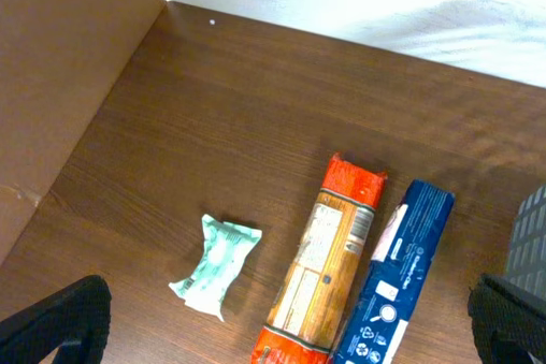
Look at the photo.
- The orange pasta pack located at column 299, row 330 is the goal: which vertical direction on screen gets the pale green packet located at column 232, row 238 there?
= down
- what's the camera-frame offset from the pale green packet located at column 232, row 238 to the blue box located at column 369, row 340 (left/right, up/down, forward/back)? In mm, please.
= 162 right / 89 down / 95 back
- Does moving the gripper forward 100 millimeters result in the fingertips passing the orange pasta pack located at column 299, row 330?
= No.
